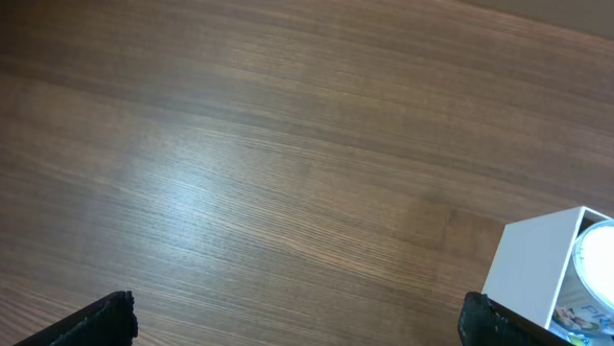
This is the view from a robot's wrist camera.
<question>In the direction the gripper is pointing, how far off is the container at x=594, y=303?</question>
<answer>About 11.4 cm, forward only.</answer>
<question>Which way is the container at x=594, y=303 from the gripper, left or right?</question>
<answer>Confirmed: right.</answer>
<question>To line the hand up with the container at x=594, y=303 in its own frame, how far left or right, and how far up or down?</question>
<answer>Move 21.7 cm to the right and 11.2 cm down.</answer>
